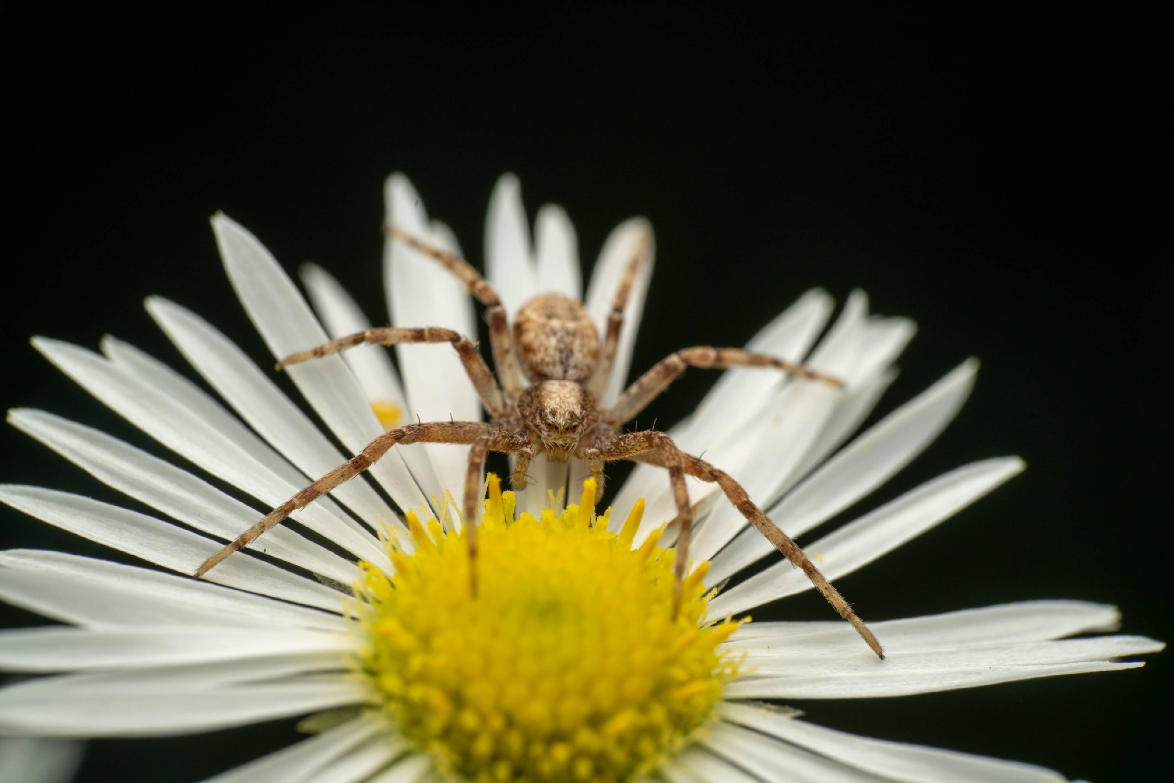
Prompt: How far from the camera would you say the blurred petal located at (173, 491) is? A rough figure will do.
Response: 0.02 m

